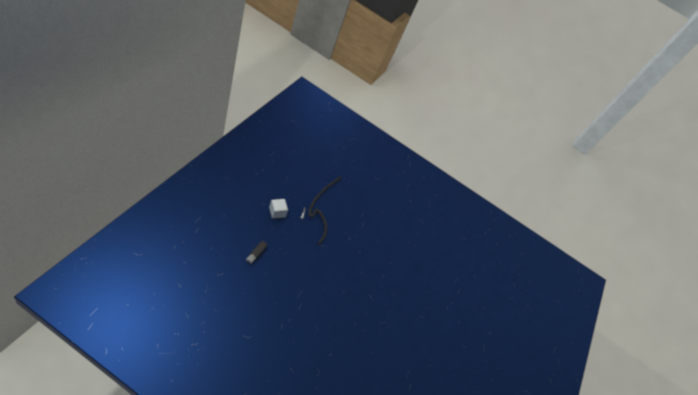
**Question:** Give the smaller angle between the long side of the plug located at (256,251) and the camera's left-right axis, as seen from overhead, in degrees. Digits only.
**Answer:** 61

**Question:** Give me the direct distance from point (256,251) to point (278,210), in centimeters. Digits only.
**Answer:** 10.2

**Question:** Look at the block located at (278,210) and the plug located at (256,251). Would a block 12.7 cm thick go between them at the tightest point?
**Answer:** no

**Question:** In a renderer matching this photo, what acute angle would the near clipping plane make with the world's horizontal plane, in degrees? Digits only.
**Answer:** 41

